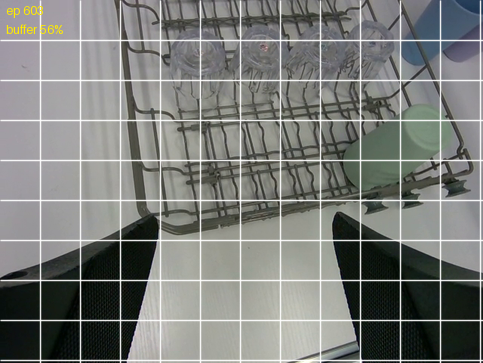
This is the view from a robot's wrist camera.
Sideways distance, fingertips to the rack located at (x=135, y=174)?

11.6 centimetres left.

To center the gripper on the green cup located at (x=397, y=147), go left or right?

Right.

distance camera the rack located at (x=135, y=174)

Around 31.4 centimetres.

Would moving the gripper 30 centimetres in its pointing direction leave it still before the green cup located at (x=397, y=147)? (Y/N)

N.

